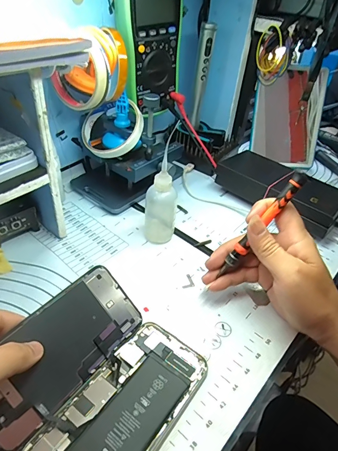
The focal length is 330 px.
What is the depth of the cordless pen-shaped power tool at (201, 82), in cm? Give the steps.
Edges: (210, 22), (191, 123)
Physical size across the view ≈ 16.4 cm
Size in the image = √((210 − 191)² + (123 − 22)²) = 103 px
Depth = focal length × physical size ÷ size in the image = 330 × 16.4 ÷ 103 = 52.5 cm
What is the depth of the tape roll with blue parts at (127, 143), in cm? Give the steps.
Edges: (82, 140), (143, 118)
Physical size across the view ≈ 8.5 cm
Size in the image = √((143 − 82)² + (140 − 118)²) = 65 px
Depth = focal length × physical size ÷ size in the image = 330 × 8.5 ÷ 65 = 43.2 cm
